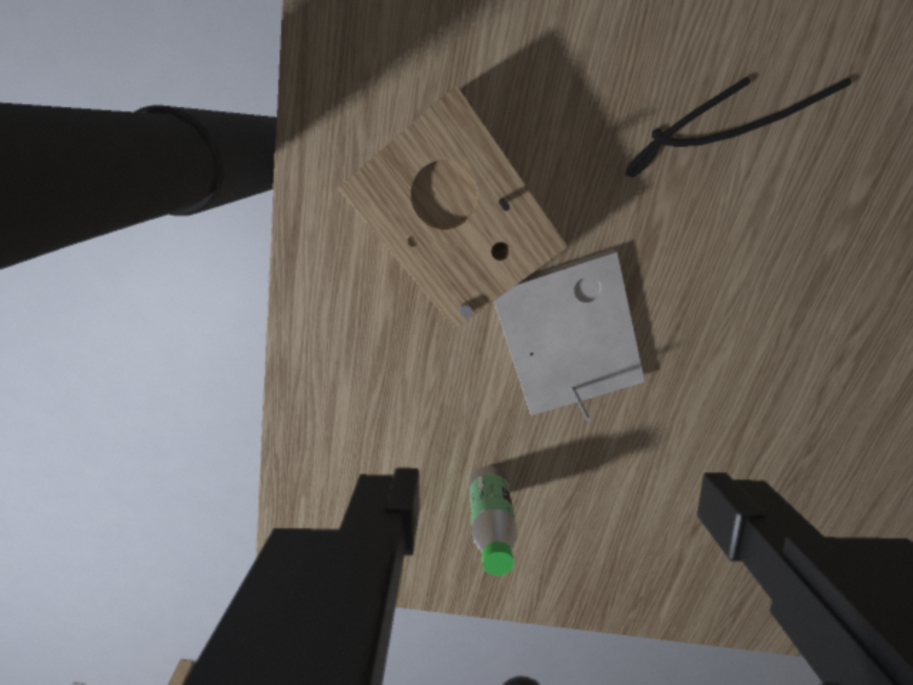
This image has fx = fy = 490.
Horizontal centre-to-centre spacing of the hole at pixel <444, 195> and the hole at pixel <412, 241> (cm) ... 5
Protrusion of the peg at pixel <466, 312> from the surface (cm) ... 1
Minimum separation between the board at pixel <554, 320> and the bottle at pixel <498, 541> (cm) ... 8
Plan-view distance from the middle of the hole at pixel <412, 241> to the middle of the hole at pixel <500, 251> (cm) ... 7
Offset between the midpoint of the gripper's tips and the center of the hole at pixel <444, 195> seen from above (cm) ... 5
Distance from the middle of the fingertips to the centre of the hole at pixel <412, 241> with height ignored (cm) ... 6
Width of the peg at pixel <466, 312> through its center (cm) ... 1
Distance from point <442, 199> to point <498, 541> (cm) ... 32
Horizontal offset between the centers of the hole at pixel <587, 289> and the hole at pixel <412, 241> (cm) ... 17
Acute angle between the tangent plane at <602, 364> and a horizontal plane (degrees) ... 0
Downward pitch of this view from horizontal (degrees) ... 67
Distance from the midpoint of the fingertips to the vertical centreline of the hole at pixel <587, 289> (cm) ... 12
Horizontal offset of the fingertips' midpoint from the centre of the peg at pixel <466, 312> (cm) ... 6
